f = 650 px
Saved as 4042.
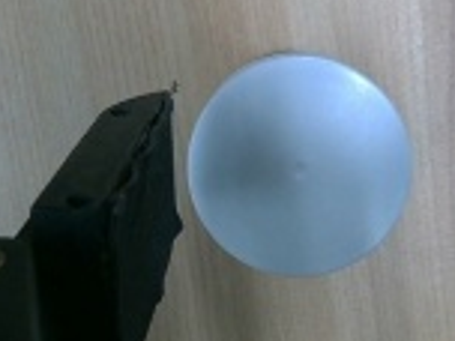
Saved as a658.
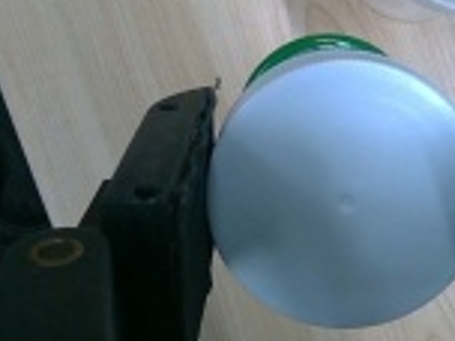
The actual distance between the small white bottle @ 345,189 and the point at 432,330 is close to twenty-one centimetres.
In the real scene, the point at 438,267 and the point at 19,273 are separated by five centimetres, point to point.
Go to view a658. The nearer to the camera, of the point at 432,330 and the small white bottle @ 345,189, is the small white bottle @ 345,189.
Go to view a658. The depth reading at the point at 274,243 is nine centimetres.
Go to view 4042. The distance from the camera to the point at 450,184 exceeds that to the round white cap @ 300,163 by five centimetres.
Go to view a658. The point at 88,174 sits twenty-eight centimetres from the camera.
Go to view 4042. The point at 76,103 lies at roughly seventeen centimetres from the camera.
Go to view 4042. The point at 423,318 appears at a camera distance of eighteen centimetres.
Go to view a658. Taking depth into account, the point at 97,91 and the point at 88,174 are four centimetres apart.
